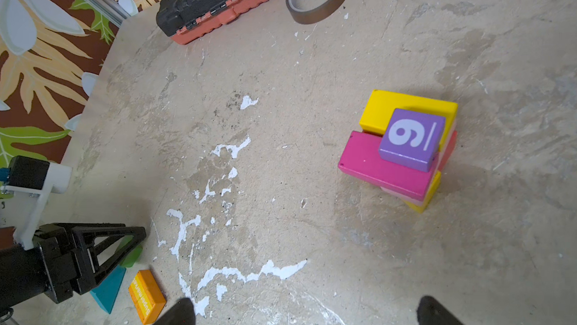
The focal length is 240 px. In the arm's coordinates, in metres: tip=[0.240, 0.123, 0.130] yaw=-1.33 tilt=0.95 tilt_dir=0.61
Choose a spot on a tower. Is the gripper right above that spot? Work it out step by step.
Tower: pixel (388, 170)
Going straight down, the gripper lands at: (369, 296)
Gap right in the picture ≈ 0.034 m
Gap up in the picture ≈ 0.073 m
Picture right, in the arm's axes = (cos(yaw), sin(yaw)) = (cos(-1.33), sin(-1.33)) = (0.238, -0.971)
Picture up, in the arm's axes = (-sin(yaw), cos(yaw)) = (0.971, 0.238)
Move = gap right * picture right + gap up * picture up = 0.034 * (0.238, -0.971) + 0.073 * (0.971, 0.238) = (0.079, -0.016) m
New position = tip + move = (0.240, 0.123) + (0.079, -0.016) = (0.319, 0.107) m
Length of the move = sqrt(0.079^2 + (-0.016)^2) = 0.081 m
Lined up (within 0.02 m)? 0.081 >= 0.02, so no
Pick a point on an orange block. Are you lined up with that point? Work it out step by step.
Orange block: pixel (147, 295)
Going straight down, the gripper lands at: (369, 296)
Gap right in the picture ≈ -0.263 m
Gap up in the picture ≈ -0.002 m
Picture right, in the arm's axes = (cos(yaw), sin(yaw)) = (cos(-1.33), sin(-1.33)) = (0.238, -0.971)
Picture up, in the arm's axes = (-sin(yaw), cos(yaw)) = (0.971, 0.238)
Move = gap right * picture right + gap up * picture up = -0.263 * (0.238, -0.971) + (-0.002) * (0.971, 0.238) = (-0.065, 0.255) m
New position = tip + move = (0.240, 0.123) + (-0.065, 0.255) = (0.175, 0.378) m
Length of the move = sqrt((-0.065)^2 + 0.255^2) = 0.263 m
Lined up (within 0.02 m)? 0.263 >= 0.02, so no
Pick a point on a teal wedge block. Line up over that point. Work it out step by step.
Teal wedge block: pixel (108, 294)
Going straight down, the gripper lands at: (369, 296)
Gap right in the picture ≈ -0.355 m
Gap up in the picture ≈ -0.001 m
Picture right, in the arm's axes = (cos(yaw), sin(yaw)) = (cos(-1.33), sin(-1.33)) = (0.238, -0.971)
Picture up, in the arm's axes = (-sin(yaw), cos(yaw)) = (0.971, 0.238)
Move = gap right * picture right + gap up * picture up = -0.355 * (0.238, -0.971) + (-0.001) * (0.971, 0.238) = (-0.085, 0.344) m
New position = tip + move = (0.240, 0.123) + (-0.085, 0.344) = (0.155, 0.467) m
Length of the move = sqrt((-0.085)^2 + 0.344^2) = 0.354 m
Already lined up (within 0.02 m)? 0.354 >= 0.02, so no
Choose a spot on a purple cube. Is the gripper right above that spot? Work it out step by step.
Purple cube: pixel (411, 137)
Going straight down, the gripper lands at: (369, 296)
Gap right in the picture ≈ 0.051 m
Gap up in the picture ≈ 0.083 m
Picture right, in the arm's axes = (cos(yaw), sin(yaw)) = (cos(-1.33), sin(-1.33)) = (0.238, -0.971)
Picture up, in the arm's axes = (-sin(yaw), cos(yaw)) = (0.971, 0.238)
Move = gap right * picture right + gap up * picture up = 0.051 * (0.238, -0.971) + 0.083 * (0.971, 0.238) = (0.093, -0.030) m
New position = tip + move = (0.240, 0.123) + (0.093, -0.030) = (0.333, 0.093) m
Length of the move = sqrt(0.093^2 + (-0.030)^2) = 0.098 m
Lined up (within 0.02 m)? 0.098 >= 0.02, so no
